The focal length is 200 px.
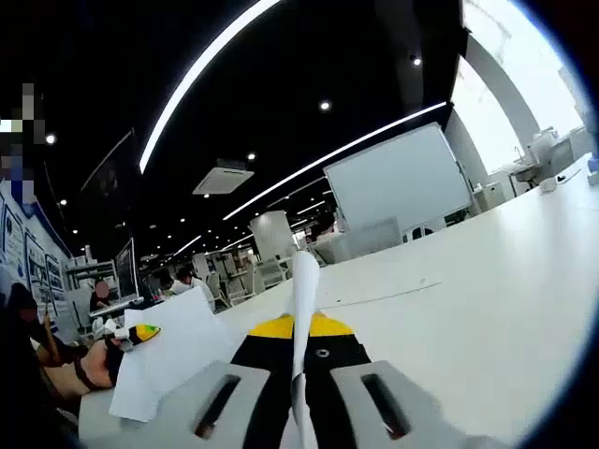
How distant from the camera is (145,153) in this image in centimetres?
176.2

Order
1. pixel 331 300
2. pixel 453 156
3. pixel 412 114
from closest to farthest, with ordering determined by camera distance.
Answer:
pixel 331 300, pixel 453 156, pixel 412 114

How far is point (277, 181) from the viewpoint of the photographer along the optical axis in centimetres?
482.9

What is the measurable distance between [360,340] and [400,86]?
12.539 ft

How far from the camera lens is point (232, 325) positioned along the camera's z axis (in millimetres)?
499

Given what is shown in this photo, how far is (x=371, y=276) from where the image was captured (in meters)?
0.555

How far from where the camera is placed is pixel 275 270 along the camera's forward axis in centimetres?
368.2

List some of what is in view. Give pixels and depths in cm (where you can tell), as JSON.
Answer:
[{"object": "white table", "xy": [468, 318]}, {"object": "large white board", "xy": [398, 182], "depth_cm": 111.6}]

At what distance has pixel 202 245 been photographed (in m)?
5.452

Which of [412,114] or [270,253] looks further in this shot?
[270,253]

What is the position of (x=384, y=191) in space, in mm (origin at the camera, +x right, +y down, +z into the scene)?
(532, -228, 1159)

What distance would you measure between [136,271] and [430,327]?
90.2 cm

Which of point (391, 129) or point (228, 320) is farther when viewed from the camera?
point (391, 129)

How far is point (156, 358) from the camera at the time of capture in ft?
0.604

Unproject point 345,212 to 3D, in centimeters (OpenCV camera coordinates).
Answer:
(29.9, -9.4, 127.2)

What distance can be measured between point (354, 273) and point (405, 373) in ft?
1.831

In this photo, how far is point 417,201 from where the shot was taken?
3.511 feet

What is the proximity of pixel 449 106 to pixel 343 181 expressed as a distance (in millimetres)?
4554
